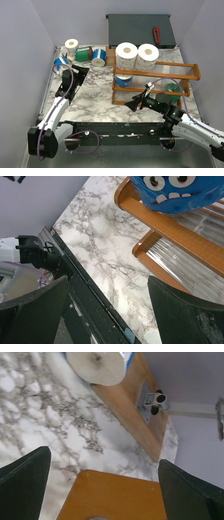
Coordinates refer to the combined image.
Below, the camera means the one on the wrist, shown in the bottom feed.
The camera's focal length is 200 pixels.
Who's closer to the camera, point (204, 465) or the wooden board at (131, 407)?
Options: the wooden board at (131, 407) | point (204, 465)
the wooden board at (131, 407)
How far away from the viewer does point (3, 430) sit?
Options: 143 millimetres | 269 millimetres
269 millimetres
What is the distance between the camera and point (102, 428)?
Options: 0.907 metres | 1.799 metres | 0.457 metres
0.457 metres
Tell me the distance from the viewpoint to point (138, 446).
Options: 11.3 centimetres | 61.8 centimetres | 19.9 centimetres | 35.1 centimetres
61.8 centimetres
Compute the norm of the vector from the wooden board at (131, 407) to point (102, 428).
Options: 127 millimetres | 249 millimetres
127 millimetres
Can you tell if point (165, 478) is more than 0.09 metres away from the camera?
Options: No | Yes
Yes
